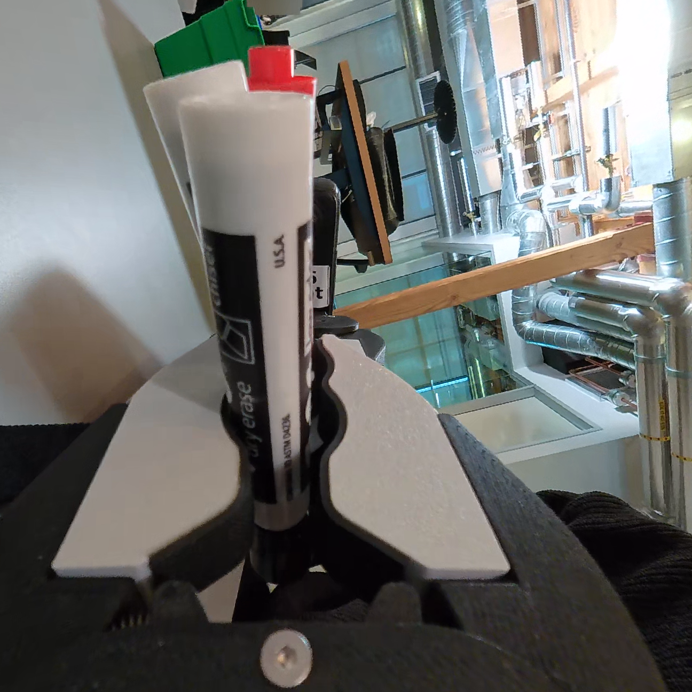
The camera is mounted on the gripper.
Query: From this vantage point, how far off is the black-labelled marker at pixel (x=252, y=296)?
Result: 3 in
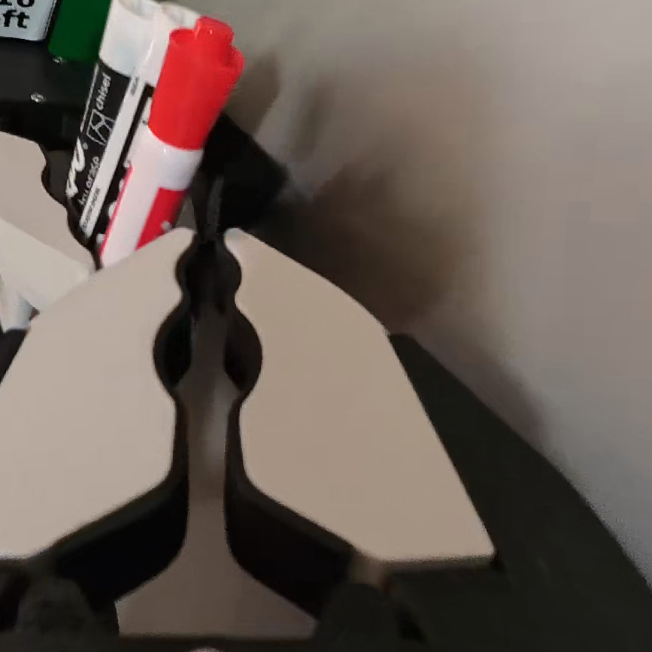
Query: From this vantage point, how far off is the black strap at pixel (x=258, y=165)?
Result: 8 in
